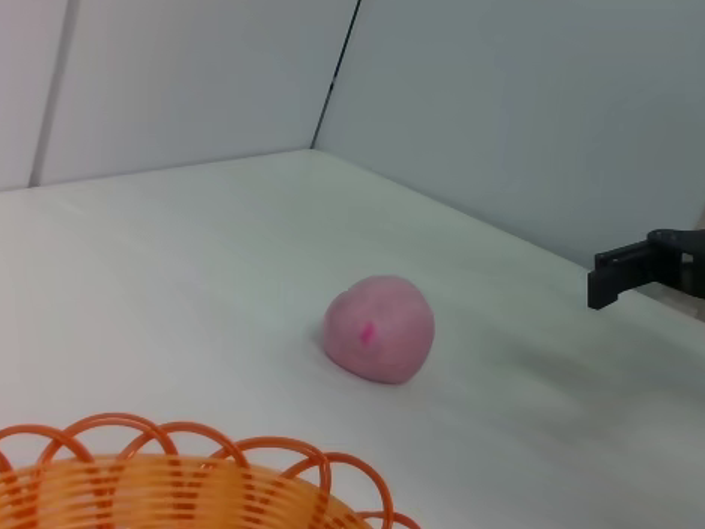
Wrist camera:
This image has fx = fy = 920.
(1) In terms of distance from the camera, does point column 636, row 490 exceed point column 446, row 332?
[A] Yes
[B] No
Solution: [B] No
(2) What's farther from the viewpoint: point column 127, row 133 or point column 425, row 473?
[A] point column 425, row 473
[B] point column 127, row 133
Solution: [B] point column 127, row 133
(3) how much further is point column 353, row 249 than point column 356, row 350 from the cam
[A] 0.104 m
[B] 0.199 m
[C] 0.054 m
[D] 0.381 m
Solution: [B] 0.199 m
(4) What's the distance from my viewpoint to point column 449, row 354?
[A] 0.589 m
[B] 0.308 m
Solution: [A] 0.589 m
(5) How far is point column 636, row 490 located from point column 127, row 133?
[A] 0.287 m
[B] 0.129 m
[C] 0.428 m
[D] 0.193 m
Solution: [C] 0.428 m
